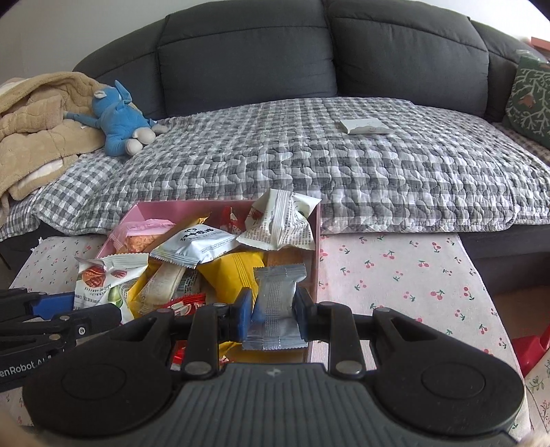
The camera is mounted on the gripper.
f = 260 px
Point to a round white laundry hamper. round white laundry hamper not visible
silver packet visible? yes
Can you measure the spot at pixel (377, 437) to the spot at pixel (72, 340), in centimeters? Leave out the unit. 15.1
